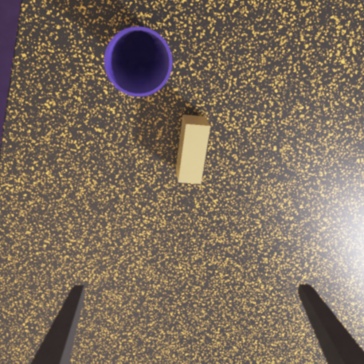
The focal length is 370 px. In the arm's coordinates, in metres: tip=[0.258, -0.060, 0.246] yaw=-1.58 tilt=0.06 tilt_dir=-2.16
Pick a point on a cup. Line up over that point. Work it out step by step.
Cup: at (137, 61)
Where the gripper would land: (157, 87)
Gap right in the image: about -0.021 m
Gap up in the image: about 0.008 m
Image right, in the arm's axes = (cos(yaw), sin(yaw)) = (cos(-1.58), sin(-1.58)) = (-0.009, -1.000)
Image up, in the arm's axes = (-sin(yaw), cos(yaw)) = (1.000, -0.009)
Move = gap right * image right + gap up * image up = -0.021 * (-0.009, -1.000) + 0.008 * (1.000, -0.009) = (0.008, 0.021) m
New position = tip + move = (0.258, -0.060) + (0.008, 0.021) = (0.266, -0.039) m
Distance to move = sqrt(0.008^2 + 0.021^2) = 0.022 m
Lined up already (within 0.02 m)? 0.022 >= 0.02, so no
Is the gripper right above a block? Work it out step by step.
Block: at (192, 149)
Where the gripper would land: (157, 87)
Gap right in the image: about 0.049 m
Gap up in the image: about -0.100 m
Image right, in the arm's axes = (cos(yaw), sin(yaw)) = (cos(-1.58), sin(-1.58)) = (-0.009, -1.000)
Image up, in the arm's axes = (-sin(yaw), cos(yaw)) = (1.000, -0.009)
Move = gap right * image right + gap up * image up = 0.049 * (-0.009, -1.000) + (-0.100) * (1.000, -0.009) = (-0.100, -0.048) m
New position = tip + move = (0.258, -0.060) + (-0.100, -0.048) = (0.158, -0.108) m
Distance to move = sqrt((-0.100)^2 + (-0.048)^2) = 0.111 m
Lined up (within 0.02 m)? 0.111 >= 0.02, so no
